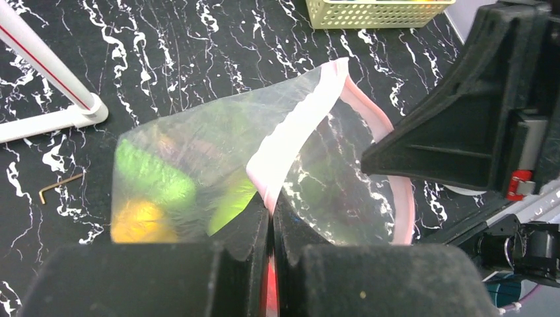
Distance, the surface at (282, 82) to the surface at (106, 121)?
roughly 29.7 centimetres
Which lies at a shorter distance from the camera: the surface at (386, 170) or the surface at (282, 82)?
The surface at (386, 170) is nearer.
Can you tell how far the surface at (366, 72) is from the camera?
It's about 57.6 centimetres away.
Looking at this photo, what's the depth of the surface at (473, 252)?
The depth is 52.1 centimetres.
Please report the distance between the lens and the surface at (487, 113).
The surface at (487, 113) sits about 15.9 centimetres away.
